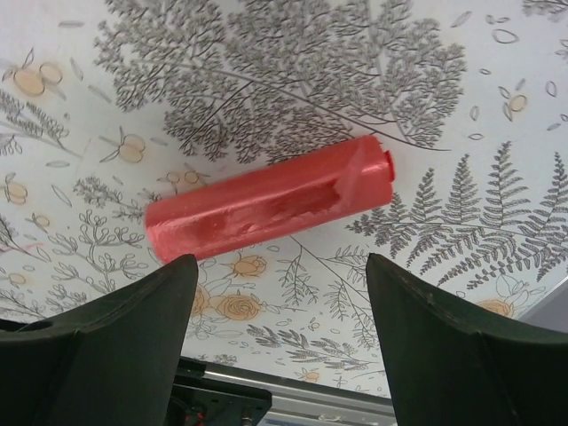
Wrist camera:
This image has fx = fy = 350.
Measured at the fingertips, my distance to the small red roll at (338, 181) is 4.3cm.
